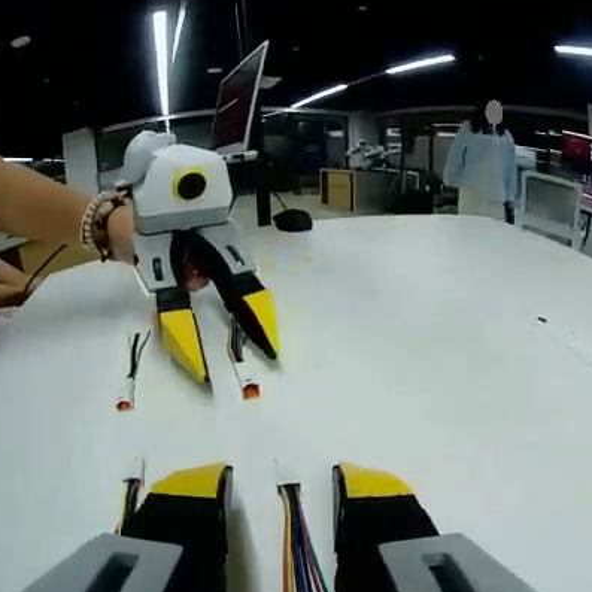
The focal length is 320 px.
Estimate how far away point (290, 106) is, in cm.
503.3
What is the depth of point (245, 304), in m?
0.221
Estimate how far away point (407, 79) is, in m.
3.846
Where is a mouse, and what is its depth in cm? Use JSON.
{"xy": [291, 219], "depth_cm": 56.6}
